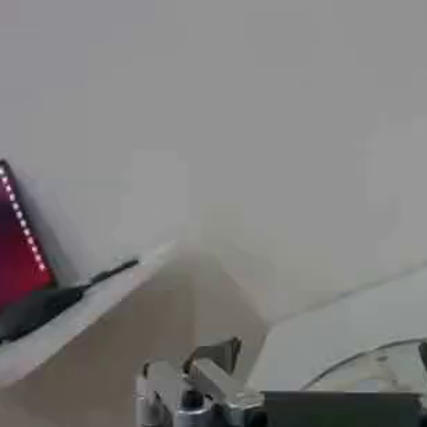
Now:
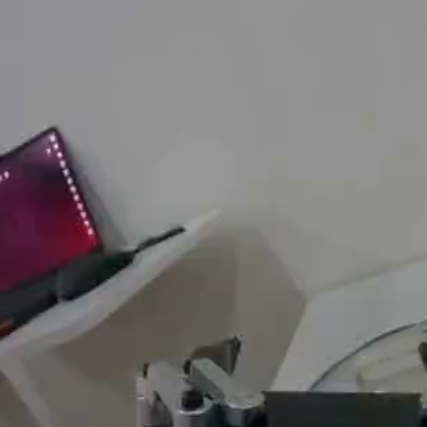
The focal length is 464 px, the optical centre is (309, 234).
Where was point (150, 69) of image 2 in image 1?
[102, 99]
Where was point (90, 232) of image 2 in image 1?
[41, 267]
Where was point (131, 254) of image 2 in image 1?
[83, 289]
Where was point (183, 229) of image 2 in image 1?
[137, 261]
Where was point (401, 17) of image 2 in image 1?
[350, 48]
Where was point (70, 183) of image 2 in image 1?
[20, 217]
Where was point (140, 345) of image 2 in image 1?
[96, 383]
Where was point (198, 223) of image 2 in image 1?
[153, 255]
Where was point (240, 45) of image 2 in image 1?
[193, 75]
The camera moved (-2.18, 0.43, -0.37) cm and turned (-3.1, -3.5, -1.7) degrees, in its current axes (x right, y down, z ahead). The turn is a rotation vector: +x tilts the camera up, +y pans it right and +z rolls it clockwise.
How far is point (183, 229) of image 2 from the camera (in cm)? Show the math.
In image 1: (137, 261)
Lens distortion: small
With the camera's turn undone = (137, 261) rotated by (3.1, 3.5, 1.7) degrees = (168, 231)
Shift in x = 168 − 183 = -15 px
Pixels from centre = 168 − 309 = -141 px
Depth = (focal length × move right − pixels from centre × move ahead) / shift = (464 × (-2.18) − (-141) × (-0.37)) / (-15) = (-1011.52 − 52.17) / (-15) = -1063.69 / (-15) = 70.9 cm
